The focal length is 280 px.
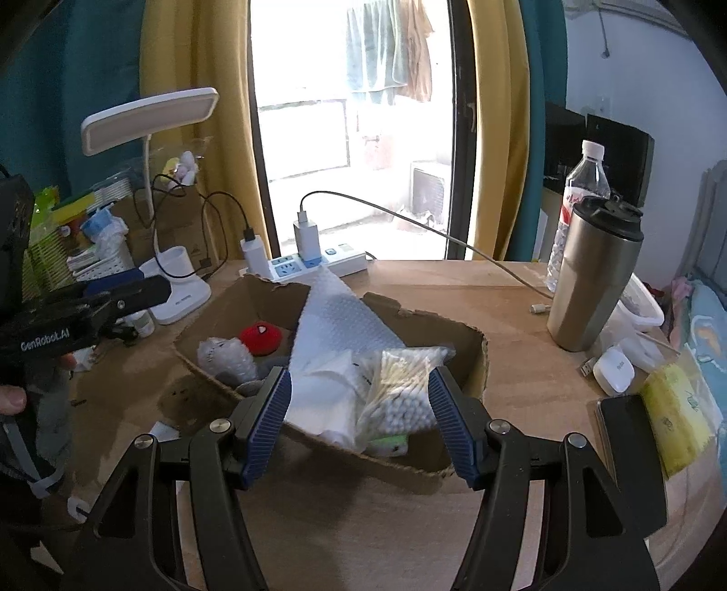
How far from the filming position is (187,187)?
349 millimetres

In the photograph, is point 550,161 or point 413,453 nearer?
point 413,453

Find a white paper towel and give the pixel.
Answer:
(341,328)

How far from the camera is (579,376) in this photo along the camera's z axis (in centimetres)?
22.6

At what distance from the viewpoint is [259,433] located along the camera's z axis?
7.8cm

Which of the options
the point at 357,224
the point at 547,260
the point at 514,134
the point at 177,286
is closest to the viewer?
the point at 177,286

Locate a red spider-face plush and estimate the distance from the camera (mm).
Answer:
[259,338], 268 mm

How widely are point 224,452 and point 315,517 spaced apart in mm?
149

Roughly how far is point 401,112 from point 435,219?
0.896m

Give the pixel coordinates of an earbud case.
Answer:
(613,368)

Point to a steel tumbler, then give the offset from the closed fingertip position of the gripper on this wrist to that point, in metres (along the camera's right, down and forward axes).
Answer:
[595,277], offset (0.228, -0.056, 0.069)

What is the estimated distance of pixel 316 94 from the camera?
4.798 feet

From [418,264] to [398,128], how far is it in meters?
1.580

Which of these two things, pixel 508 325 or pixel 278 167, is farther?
pixel 278 167

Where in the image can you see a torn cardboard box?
(478, 358)

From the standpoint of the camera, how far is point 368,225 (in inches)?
89.28

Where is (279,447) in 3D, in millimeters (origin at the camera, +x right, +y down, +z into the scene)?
(-67, 128, 208)

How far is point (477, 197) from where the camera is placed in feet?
2.718

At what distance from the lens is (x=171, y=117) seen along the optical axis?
7.74 inches

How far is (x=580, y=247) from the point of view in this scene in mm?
206

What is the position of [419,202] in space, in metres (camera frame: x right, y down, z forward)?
(0.470, -0.736, 2.059)

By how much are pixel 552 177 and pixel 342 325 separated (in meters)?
1.334

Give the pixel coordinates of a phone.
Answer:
(621, 432)
